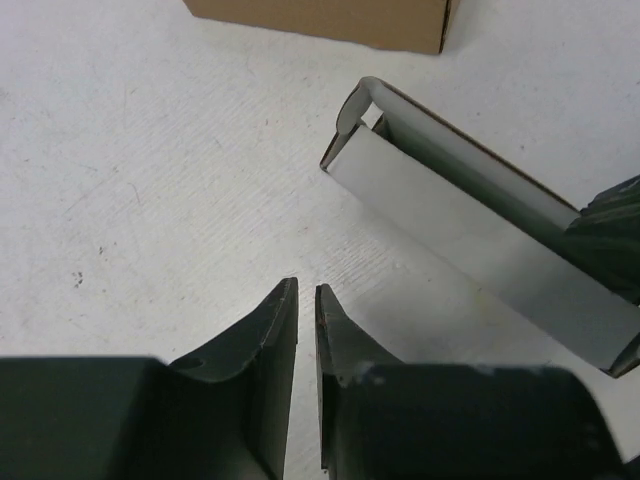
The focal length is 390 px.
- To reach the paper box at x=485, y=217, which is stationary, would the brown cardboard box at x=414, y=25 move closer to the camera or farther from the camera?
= closer
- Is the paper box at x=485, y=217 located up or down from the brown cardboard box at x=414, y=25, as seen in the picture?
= down
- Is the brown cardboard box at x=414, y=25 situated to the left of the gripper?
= No
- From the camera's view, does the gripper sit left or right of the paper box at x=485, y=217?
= left
